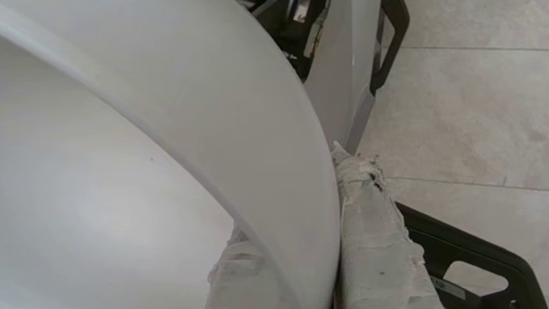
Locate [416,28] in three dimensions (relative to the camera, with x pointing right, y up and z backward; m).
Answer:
(0.299, 0.263, -1.121)

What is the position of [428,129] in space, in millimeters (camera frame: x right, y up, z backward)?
(359, 58, -1227)

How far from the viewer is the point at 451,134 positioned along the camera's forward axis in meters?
1.216

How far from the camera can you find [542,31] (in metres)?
1.051

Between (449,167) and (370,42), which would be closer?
(370,42)

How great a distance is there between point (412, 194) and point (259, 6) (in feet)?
2.089

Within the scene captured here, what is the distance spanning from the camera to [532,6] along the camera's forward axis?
1034mm

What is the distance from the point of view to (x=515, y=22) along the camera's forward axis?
105.7cm

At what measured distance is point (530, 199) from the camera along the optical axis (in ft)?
4.045

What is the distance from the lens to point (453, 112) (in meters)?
1.188

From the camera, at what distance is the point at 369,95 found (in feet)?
3.229

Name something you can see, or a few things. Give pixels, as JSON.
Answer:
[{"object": "bowl", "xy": [17, 147]}]

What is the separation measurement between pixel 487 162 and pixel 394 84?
0.288 meters

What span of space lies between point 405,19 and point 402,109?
13.75 inches

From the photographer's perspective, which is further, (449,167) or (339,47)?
(449,167)

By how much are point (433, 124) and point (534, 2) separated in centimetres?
32.2

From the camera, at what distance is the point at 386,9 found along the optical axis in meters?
0.896
